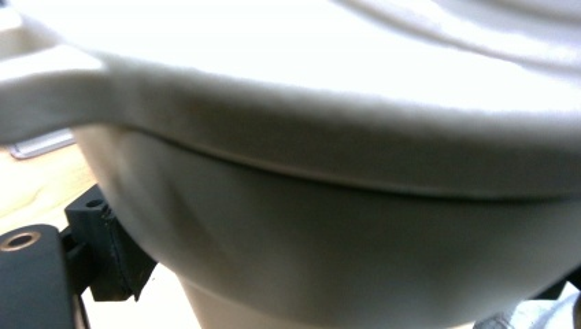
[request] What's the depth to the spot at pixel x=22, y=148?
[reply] Depth: 22.4 cm.
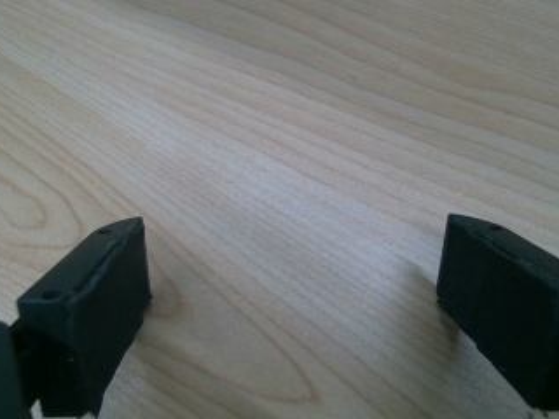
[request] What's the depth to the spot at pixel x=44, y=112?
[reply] Depth: 13.0 cm.
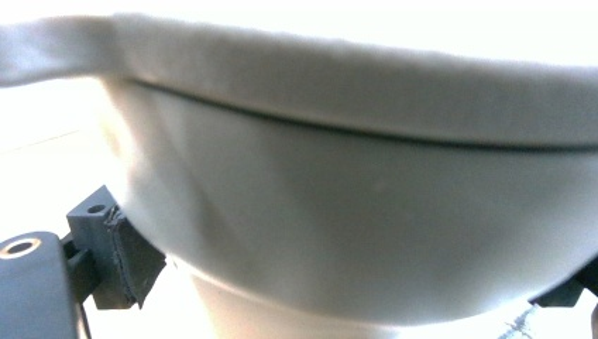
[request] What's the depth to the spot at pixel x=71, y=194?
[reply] Depth: 19.3 cm.
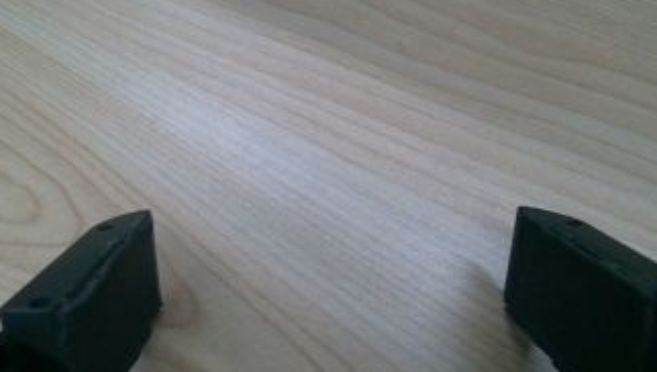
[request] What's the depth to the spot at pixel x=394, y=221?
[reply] Depth: 11.3 cm.
